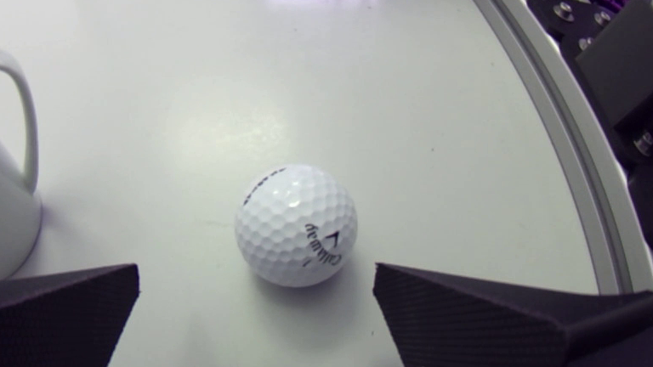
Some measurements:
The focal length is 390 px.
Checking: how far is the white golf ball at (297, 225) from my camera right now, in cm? 11.7cm
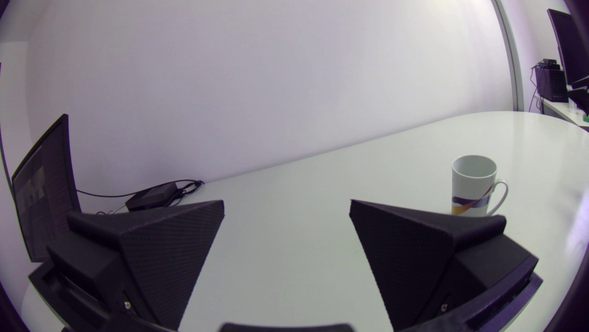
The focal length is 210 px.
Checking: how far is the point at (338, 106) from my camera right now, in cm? 75.8cm
